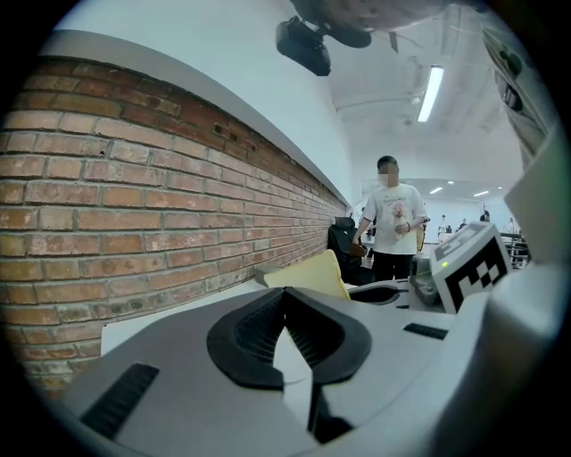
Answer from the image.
**What distance separates the spot at (343, 245) from the camera, in mm? Leave out the unit.**
1502

**Could you work out the distance between the spot at (265, 179) and the spot at (371, 150), in mm? Leave out the unit.**
3450

**What's the depth of the spot at (359, 303) in this frame, in mm? Leave out the unit.**
76

